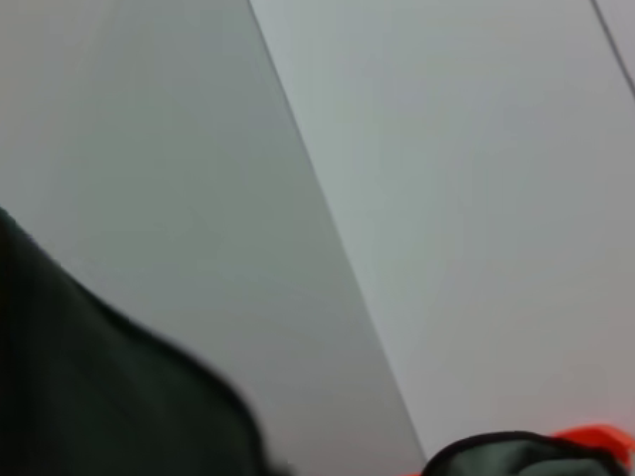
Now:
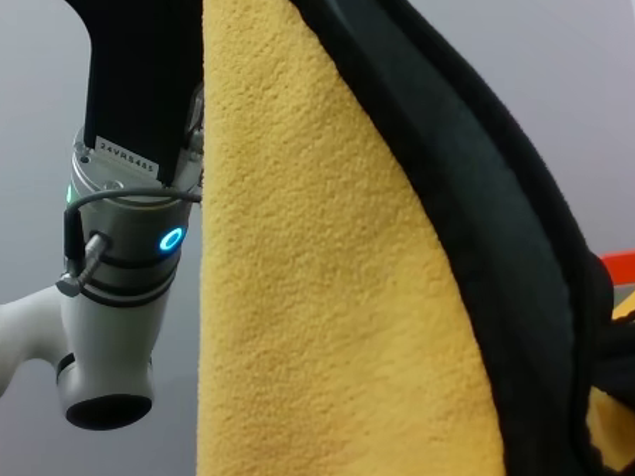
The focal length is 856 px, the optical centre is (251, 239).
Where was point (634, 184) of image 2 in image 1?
[382, 424]
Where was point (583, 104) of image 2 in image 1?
[333, 362]
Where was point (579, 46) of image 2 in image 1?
[323, 317]
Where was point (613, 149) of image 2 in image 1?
[362, 396]
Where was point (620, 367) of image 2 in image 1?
out of view
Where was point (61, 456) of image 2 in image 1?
out of view
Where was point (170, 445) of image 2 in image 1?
out of view
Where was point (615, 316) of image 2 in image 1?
out of view
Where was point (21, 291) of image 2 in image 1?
out of view
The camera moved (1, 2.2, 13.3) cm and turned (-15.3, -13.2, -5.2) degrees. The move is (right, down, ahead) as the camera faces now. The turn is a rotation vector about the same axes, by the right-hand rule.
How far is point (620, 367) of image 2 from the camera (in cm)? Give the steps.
Match in image 1: out of view, so can't triangulate
Depth by eye ≈ 41.5 cm
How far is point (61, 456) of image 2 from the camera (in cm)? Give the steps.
Match in image 1: out of view, so can't triangulate
Depth by eye ≈ 71.5 cm
